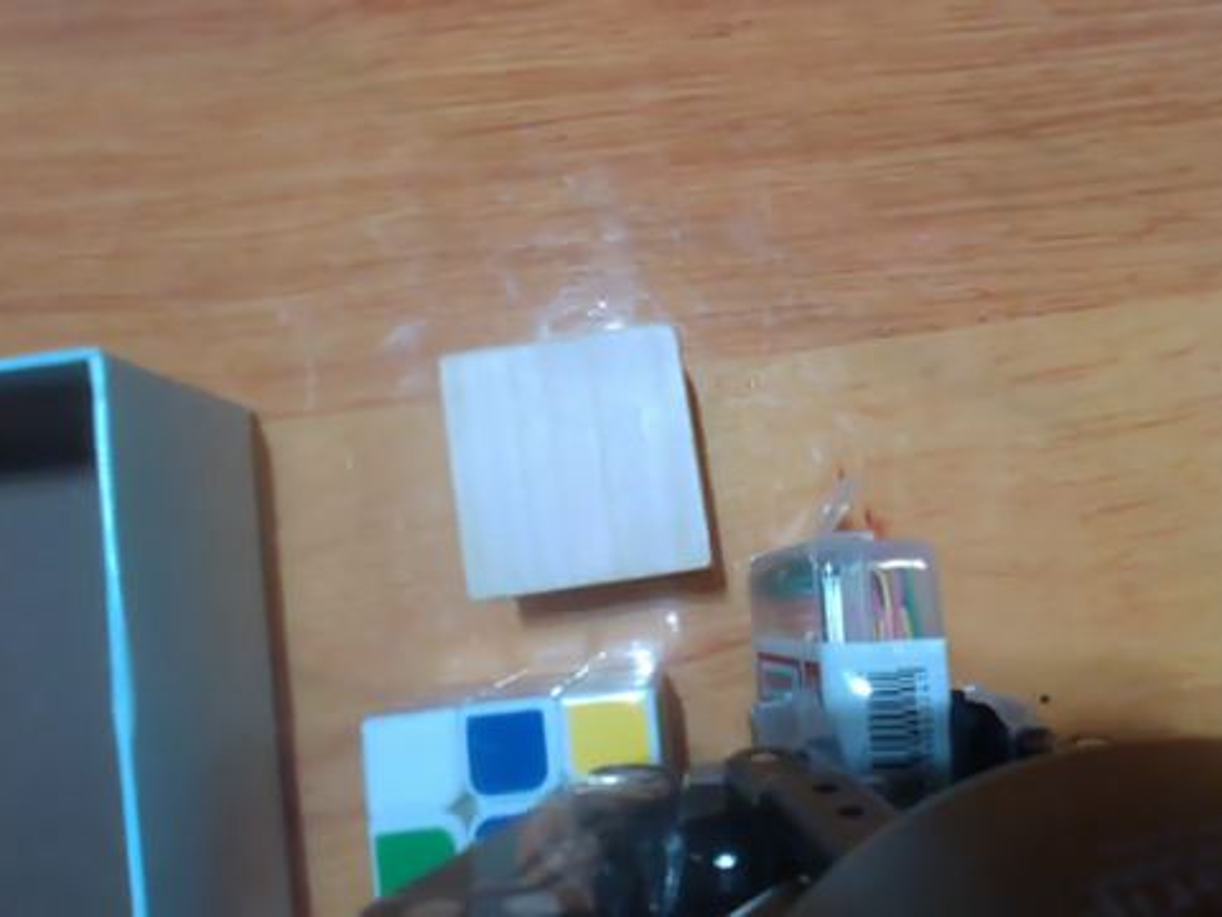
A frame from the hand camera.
Planning a pinch grasp on the pale block at (x=563, y=408): how wide is it (cm)?
=> 4.8cm
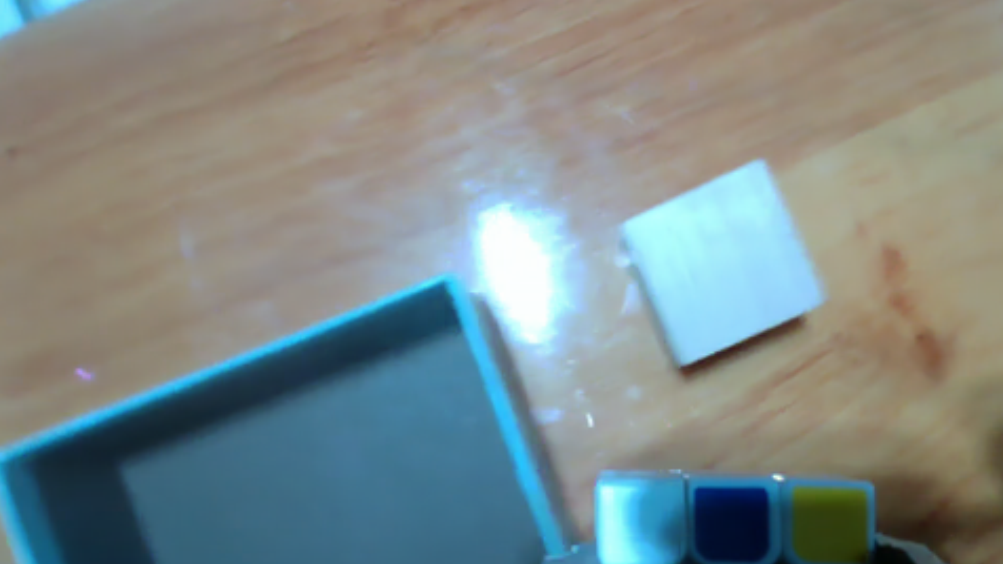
Planning a pinch grasp on the block at (x=721, y=262): how wide is it (cm)?
=> 5.0cm
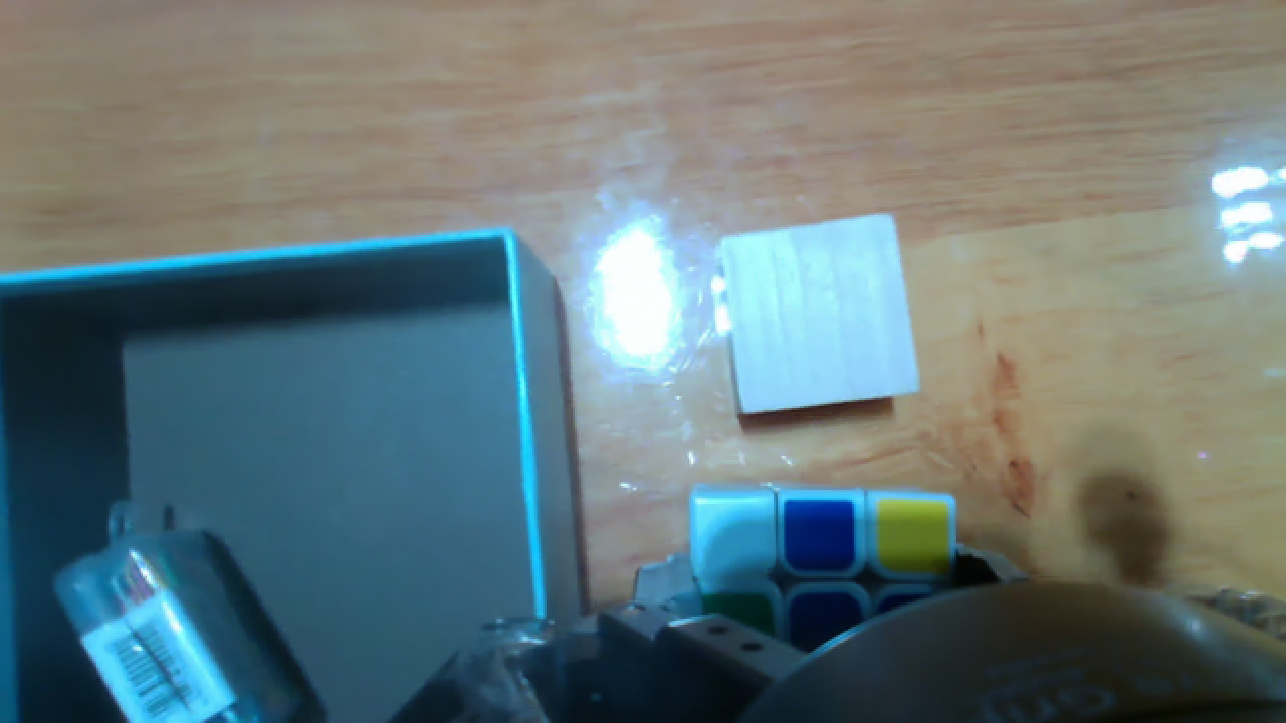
Planning a pinch grasp on the pale tan wooden block: how wide is it (cm)?
=> 4.8cm
